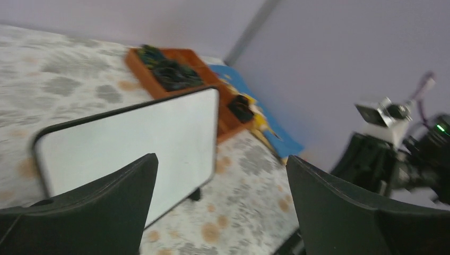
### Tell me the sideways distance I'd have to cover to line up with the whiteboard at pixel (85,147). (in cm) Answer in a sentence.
To line the gripper up with the whiteboard at pixel (85,147), it needs to move 15.3 centimetres to the left.

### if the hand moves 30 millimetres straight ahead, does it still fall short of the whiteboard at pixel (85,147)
yes

